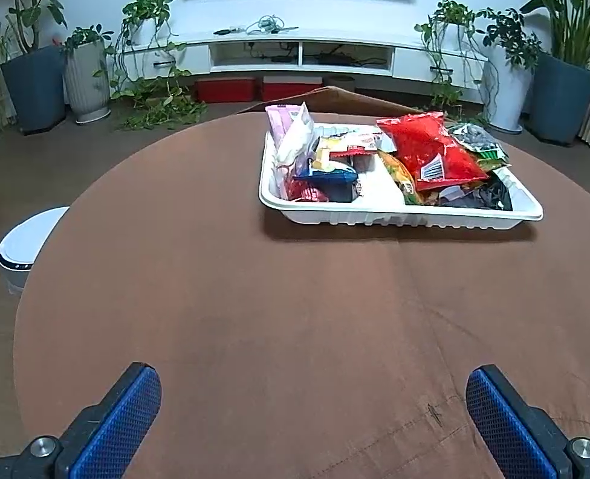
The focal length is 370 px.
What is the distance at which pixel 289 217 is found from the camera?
1.128ft

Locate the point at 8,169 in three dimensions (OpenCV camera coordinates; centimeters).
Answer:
(-169.6, -43.8, 170.4)

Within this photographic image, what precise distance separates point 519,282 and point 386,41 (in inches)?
76.48

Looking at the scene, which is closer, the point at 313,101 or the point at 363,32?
the point at 313,101

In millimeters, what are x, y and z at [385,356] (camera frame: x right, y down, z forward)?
(59, 77, 233)

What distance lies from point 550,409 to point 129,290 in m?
0.33

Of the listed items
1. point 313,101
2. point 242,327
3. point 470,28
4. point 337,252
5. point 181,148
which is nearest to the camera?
point 242,327

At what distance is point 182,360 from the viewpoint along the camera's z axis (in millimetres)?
228

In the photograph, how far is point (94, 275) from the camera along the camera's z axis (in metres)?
0.29

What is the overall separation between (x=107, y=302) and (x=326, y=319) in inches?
6.75

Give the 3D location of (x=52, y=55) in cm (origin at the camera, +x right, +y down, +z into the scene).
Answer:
(-161.7, -123.9, 188.3)

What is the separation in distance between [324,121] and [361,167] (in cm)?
21.4

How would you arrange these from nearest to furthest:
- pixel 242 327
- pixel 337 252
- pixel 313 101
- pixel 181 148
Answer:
1. pixel 242 327
2. pixel 337 252
3. pixel 181 148
4. pixel 313 101

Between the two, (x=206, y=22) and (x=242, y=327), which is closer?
(x=242, y=327)

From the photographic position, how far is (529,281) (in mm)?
288

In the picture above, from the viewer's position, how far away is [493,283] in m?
0.29

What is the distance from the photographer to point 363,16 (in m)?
1.93

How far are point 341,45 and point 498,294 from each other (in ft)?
7.07

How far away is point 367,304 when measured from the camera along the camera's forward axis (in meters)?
0.27

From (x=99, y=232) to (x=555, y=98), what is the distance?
250.1 cm

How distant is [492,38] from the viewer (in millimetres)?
1802

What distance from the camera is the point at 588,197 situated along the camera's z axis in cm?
42.9

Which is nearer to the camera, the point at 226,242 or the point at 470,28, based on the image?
the point at 226,242
